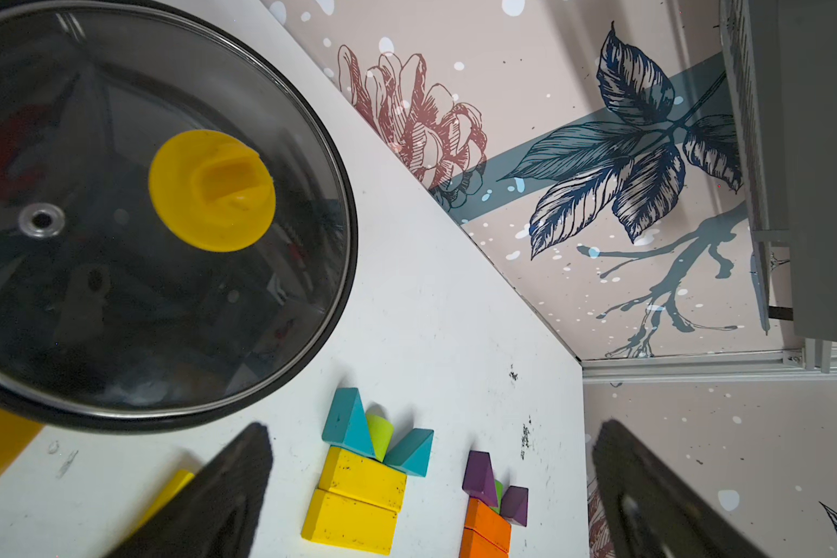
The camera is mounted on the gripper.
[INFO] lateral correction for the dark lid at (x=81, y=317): Left
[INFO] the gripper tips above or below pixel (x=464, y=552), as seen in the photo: Above
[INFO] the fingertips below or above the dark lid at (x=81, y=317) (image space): Below
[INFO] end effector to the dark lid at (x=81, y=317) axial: 1.3 inches
